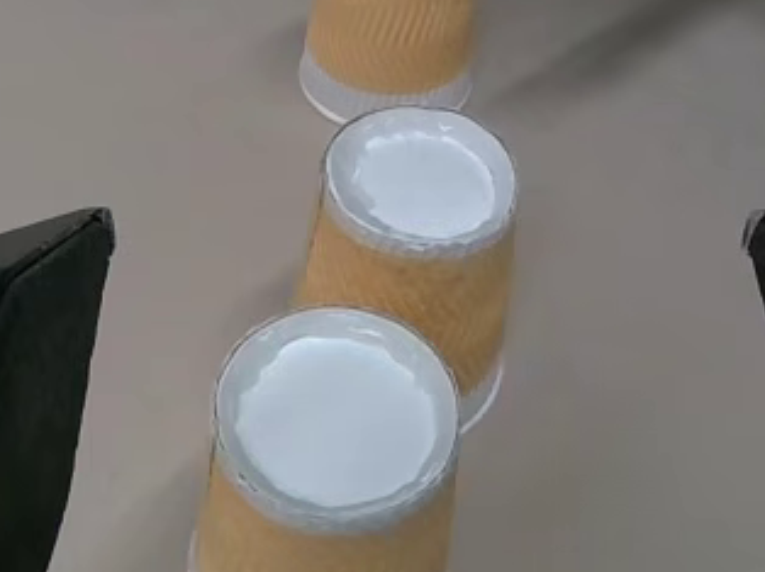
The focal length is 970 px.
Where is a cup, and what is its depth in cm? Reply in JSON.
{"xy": [322, 534], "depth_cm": 19.3}
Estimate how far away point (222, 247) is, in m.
0.333
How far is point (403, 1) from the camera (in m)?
0.341
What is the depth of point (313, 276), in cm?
26.1
